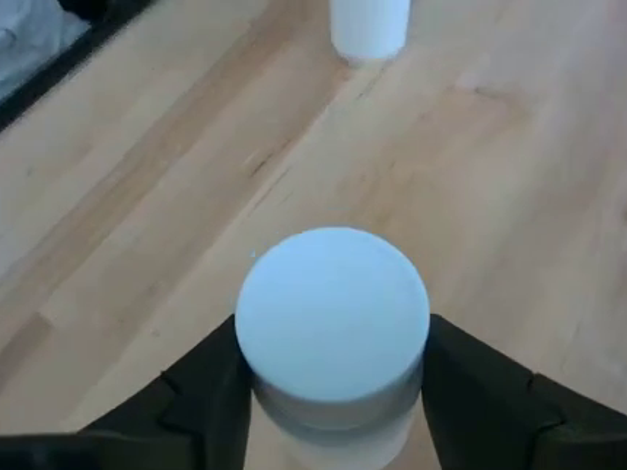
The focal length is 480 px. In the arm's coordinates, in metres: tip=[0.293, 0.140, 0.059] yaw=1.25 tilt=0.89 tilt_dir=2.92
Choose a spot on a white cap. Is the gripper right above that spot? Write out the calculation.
White cap: at (334, 334)
Where the gripper would land: (345, 342)
Error right in the picture ≈ -0.001 m
Error up in the picture ≈ -0.006 m
Picture right, in the arm's axes = (cos(yaw), sin(yaw)) = (cos(1.25), sin(1.25)) = (0.315, 0.949)
Picture up, in the arm's axes = (-sin(yaw), cos(yaw)) = (-0.949, 0.315)
Move = error right × picture right + error up × picture up = -0.001 × (0.315, 0.949) + (-0.006) × (-0.949, 0.315) = (0.005, -0.003) m
Goal = tip + move = (0.293, 0.140) + (0.005, -0.003) = (0.298, 0.137) m
Length of the move = √(0.005² + (-0.003)²) = 0.006 m
Lined up (within 0.02 m)? 0.006 < 0.02, so yes
